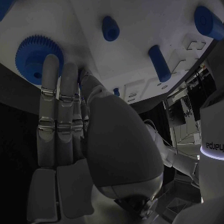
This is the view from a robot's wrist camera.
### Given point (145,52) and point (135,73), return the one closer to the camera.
Point (145,52)

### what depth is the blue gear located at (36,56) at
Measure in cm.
~5.4 centimetres

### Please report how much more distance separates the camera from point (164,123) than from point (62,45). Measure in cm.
~130.9 centimetres

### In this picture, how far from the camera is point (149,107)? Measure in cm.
~57.5 centimetres

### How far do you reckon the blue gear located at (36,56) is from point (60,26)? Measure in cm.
~3.5 centimetres

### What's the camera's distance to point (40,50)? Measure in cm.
~5.3 centimetres

